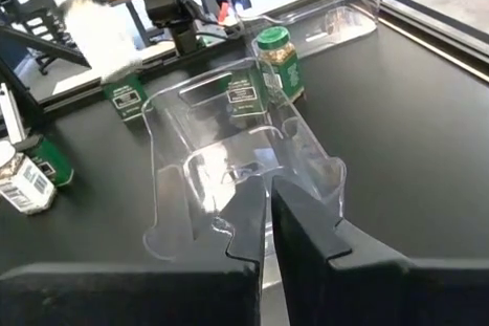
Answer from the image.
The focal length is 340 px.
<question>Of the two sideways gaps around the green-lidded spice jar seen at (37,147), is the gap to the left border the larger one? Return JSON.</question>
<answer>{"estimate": "no"}</answer>
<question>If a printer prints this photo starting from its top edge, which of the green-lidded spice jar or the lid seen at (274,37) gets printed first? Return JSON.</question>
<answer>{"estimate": "the lid"}</answer>
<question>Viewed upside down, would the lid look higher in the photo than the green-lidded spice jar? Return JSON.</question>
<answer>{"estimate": "no"}</answer>
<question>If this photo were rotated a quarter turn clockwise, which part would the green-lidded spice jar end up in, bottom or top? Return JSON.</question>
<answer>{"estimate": "top"}</answer>
